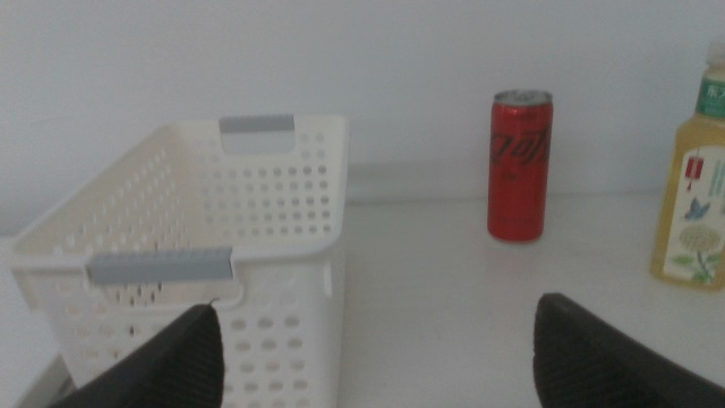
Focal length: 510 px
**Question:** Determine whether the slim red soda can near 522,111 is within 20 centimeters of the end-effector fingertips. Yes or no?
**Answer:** No

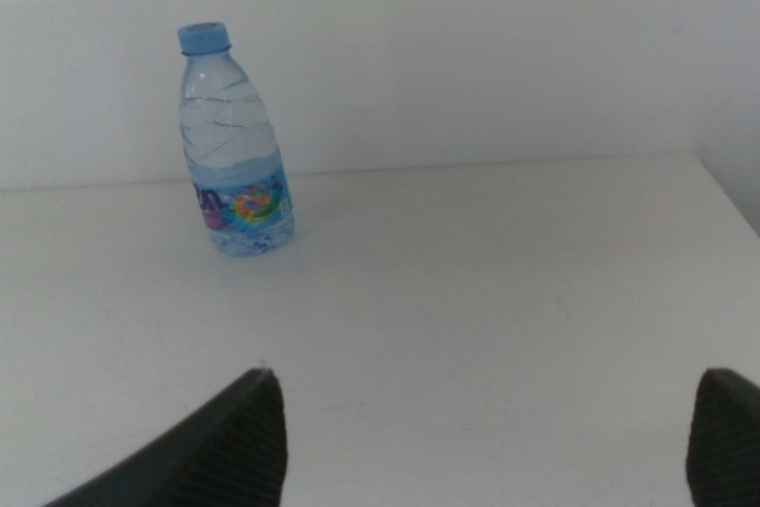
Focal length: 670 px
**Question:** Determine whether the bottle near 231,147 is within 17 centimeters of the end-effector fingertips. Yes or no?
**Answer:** No

